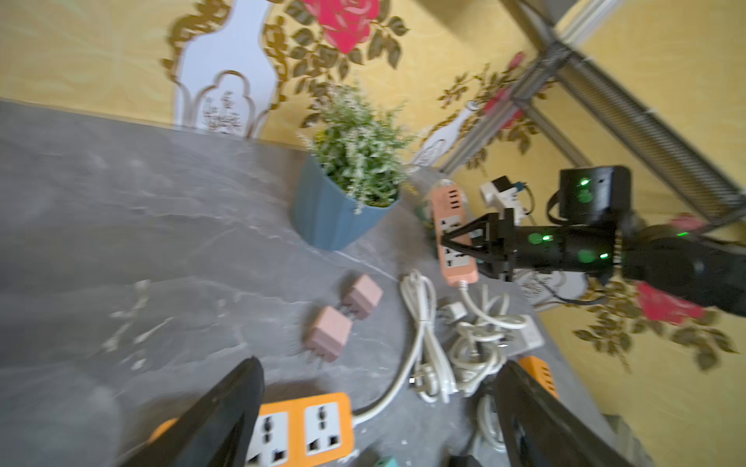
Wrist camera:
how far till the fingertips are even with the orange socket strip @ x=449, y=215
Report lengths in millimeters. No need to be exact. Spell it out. Three hundred two millimetres
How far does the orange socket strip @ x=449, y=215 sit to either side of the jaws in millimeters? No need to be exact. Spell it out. One hundred fourteen millimetres right
